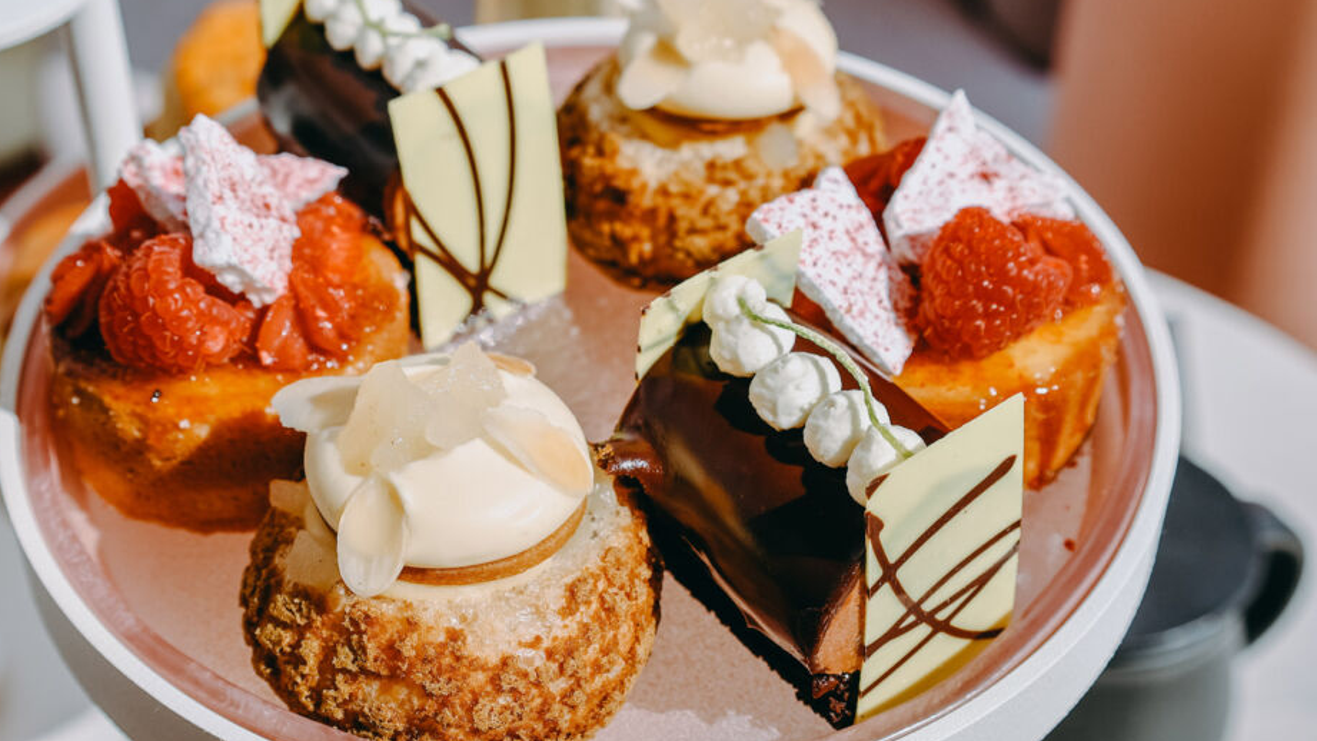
What's the camera depth reading for the golden pastry crust at (462,644)? Tell me briefly.
Roughly 27.1 centimetres from the viewpoint.
What's the camera depth reading for the raspberry tart at (212,325)? Tell me briefly.
It's 30.3 centimetres away.
Give an estimate of the distance between the golden pastry crust at (462,644) and the chocolate glazed dessert at (758,509). Tell me briefly.
Around 4.4 centimetres.
